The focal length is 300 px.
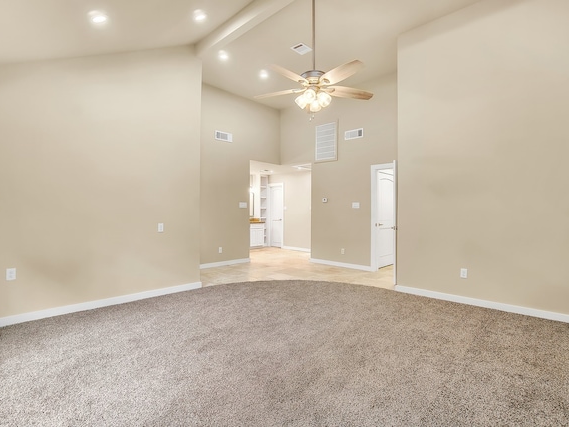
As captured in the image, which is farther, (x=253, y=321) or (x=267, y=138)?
(x=267, y=138)

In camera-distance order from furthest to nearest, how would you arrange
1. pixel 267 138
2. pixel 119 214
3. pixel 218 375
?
pixel 267 138 > pixel 119 214 > pixel 218 375

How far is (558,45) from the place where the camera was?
3.29 metres

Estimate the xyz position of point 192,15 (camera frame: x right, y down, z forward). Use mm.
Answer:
(-1185, -2565, 3867)

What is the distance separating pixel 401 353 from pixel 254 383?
1316 mm

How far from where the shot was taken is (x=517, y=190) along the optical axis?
3.56m

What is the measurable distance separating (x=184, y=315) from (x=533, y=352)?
3535mm

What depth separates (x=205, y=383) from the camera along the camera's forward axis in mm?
2129

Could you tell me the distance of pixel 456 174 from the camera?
158 inches

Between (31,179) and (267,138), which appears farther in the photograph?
(267,138)

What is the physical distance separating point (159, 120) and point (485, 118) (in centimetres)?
449

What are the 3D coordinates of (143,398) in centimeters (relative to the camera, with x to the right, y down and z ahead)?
(-92, 121, 195)

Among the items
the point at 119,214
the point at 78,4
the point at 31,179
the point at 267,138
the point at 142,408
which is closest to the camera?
the point at 142,408

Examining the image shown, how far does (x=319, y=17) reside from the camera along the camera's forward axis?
405cm

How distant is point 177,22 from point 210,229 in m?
3.90

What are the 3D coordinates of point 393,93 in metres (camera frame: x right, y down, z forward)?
(2.16, -2.39, 5.85)

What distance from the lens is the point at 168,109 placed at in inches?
178

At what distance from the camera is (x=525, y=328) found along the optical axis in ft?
10.2

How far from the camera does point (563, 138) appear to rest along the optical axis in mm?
3267

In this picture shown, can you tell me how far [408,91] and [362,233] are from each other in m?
2.95

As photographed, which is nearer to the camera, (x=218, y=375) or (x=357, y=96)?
(x=218, y=375)

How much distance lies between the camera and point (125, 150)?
162 inches

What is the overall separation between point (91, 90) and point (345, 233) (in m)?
5.15
